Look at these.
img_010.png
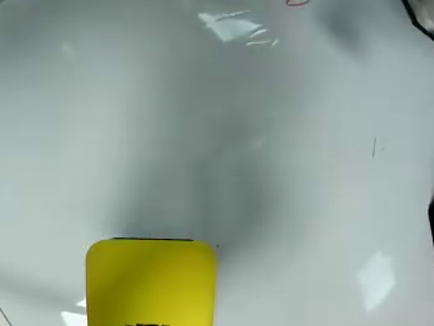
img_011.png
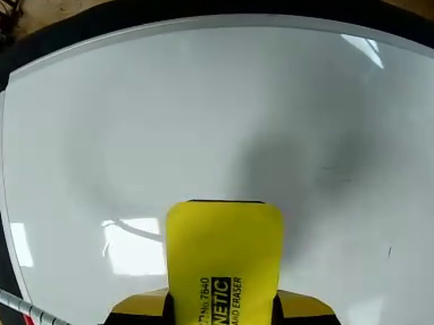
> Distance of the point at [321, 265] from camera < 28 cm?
yes
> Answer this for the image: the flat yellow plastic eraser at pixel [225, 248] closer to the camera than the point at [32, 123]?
yes
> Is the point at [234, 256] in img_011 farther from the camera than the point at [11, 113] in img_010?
no
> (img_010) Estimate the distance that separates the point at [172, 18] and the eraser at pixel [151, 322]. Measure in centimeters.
21.0 cm
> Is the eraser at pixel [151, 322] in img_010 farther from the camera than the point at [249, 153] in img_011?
no
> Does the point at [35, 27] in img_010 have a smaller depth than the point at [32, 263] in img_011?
yes
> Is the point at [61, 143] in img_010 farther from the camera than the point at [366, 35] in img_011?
no
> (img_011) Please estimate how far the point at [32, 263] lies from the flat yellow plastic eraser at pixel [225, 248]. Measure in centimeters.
26.7 cm
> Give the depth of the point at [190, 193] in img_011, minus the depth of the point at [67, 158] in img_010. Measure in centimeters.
4.1 cm
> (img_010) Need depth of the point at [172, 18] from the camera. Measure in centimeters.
19.7 cm
